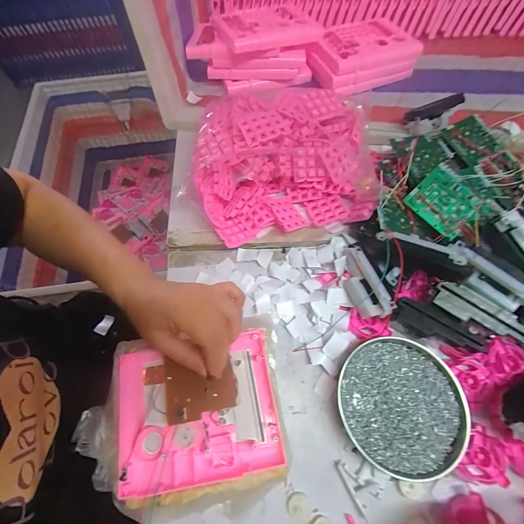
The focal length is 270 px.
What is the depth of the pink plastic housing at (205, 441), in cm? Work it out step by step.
Edges: (240, 334), (240, 487)
Real size ~ 16.5 cm
Size in pixels = 487 - 334 = 153 px
Distance = focal length * real size / size in pixels = 270 * 16.5 / 153 = 29.1 cm
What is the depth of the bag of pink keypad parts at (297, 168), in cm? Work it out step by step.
Edges: (192, 168), (375, 168)
Real size ~ 26.6 cm
Size in pixels = 375 - 192 = 183 px
Distance = focal length * real size / size in pixels = 270 * 26.6 / 183 = 39.2 cm
